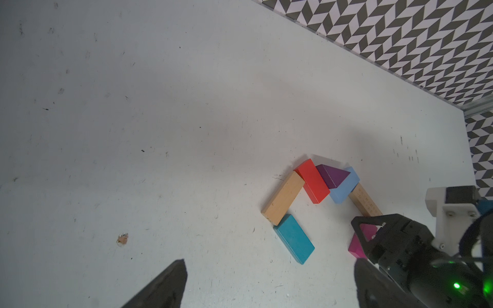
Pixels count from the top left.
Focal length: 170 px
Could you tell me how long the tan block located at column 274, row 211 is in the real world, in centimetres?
7.6 centimeters

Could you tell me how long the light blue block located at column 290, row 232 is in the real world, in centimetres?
6.1 centimeters

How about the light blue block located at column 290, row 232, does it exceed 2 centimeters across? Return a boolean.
true

